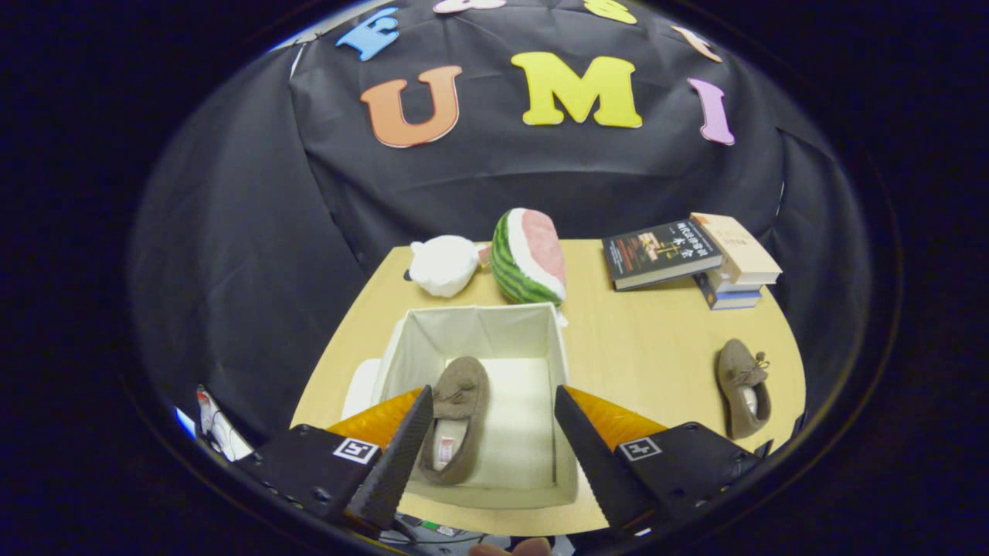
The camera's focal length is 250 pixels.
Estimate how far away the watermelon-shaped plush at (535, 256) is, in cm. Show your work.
Actual span ≈ 13.7 cm
Edge pixels: (491, 256), (562, 256)
Span in pixels = 562 − 491 = 71 px
Depth = focal length × actual span ÷ span in pixels = 250 × 13.7 ÷ 71 = 48.2 cm
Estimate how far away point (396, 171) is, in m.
0.68
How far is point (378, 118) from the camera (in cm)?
54.9
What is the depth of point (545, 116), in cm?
53.7
